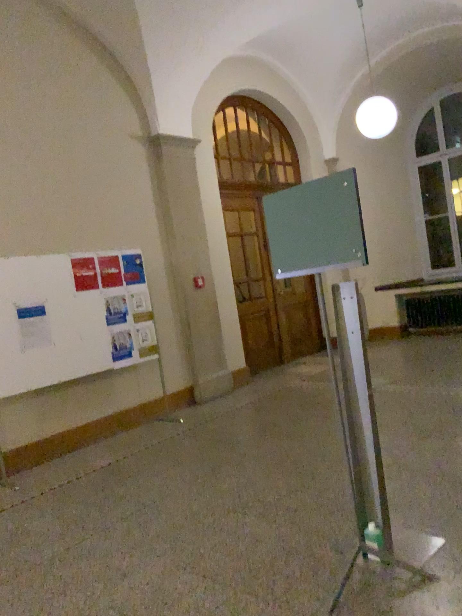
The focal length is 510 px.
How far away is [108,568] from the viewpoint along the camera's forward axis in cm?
277

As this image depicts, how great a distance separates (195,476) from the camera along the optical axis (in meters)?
3.94

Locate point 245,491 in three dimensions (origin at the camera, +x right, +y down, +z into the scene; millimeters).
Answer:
(107, 1304, 3527)

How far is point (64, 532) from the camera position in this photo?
129 inches

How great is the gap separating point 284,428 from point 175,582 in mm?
2439

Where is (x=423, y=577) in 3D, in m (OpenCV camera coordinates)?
(0.87, 1.24, 2.30)

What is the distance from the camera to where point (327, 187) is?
2182 mm

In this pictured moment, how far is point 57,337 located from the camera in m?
4.80

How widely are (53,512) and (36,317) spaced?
69.3 inches

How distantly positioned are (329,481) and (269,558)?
0.98m

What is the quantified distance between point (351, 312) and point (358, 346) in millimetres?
194

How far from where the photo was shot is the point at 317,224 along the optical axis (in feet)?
7.34

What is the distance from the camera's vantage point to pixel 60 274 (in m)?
4.87

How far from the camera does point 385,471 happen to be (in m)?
3.46

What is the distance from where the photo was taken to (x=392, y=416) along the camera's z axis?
15.4 feet

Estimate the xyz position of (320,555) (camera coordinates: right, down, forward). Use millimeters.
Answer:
(453, 1278, 2574)

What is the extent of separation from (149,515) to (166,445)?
1502mm

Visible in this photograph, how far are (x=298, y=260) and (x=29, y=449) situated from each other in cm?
370
